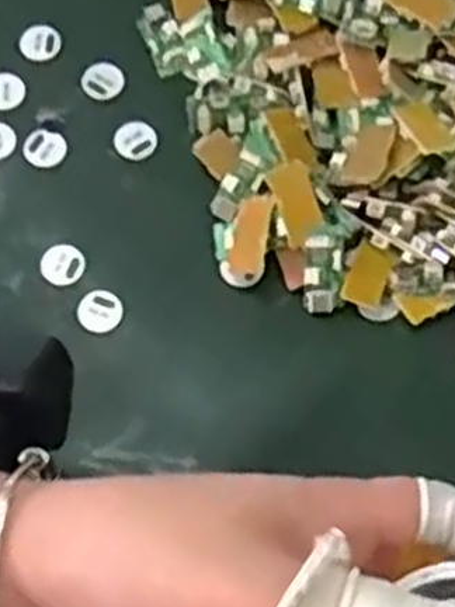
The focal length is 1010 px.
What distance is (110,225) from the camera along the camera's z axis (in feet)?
1.37

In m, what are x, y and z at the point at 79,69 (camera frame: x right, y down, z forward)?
(-0.063, -0.099, 0.449)

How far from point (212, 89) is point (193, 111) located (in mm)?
13

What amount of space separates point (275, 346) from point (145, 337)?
0.166 feet

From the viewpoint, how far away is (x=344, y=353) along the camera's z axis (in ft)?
1.26

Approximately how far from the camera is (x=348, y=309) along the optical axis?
38.8 centimetres

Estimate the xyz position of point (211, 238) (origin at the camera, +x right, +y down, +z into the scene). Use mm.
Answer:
(-6, -25, 408)

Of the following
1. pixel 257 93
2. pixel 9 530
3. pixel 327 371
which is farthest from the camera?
pixel 257 93

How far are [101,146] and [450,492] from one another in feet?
0.71

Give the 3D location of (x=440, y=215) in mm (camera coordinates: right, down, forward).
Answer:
(81, -33, 393)

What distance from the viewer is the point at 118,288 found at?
0.40 meters

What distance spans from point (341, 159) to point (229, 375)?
0.10 meters

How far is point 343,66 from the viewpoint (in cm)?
42.5

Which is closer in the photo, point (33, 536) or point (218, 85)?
point (33, 536)

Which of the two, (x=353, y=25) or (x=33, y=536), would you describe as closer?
(x=33, y=536)

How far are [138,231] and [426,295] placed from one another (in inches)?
4.65

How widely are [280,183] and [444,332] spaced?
8.6 cm

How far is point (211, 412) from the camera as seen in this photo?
378mm

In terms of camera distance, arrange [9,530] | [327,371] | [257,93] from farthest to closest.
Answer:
[257,93] > [327,371] > [9,530]

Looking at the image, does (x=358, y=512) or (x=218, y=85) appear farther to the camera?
(x=218, y=85)

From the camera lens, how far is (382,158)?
0.40 metres

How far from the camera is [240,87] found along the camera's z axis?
0.42 meters

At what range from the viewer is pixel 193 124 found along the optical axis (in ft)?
1.39
